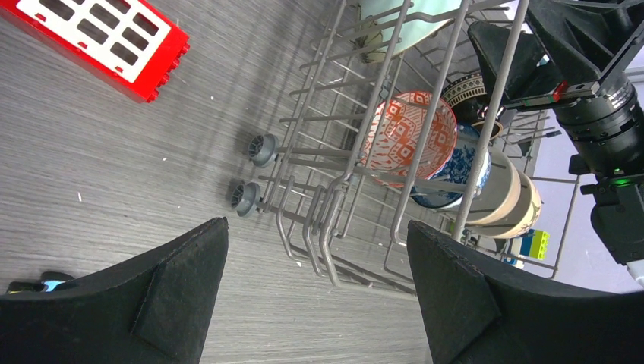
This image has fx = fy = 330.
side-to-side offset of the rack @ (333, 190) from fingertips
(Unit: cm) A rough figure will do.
I'd say 1 centimeter right.

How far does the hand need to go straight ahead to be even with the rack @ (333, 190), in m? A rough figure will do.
That'd be 0.06 meters.

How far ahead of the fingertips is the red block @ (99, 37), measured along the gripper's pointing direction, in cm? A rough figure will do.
Roughly 14 centimeters ahead of the tips.

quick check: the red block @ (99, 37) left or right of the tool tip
Going by the photo, left.

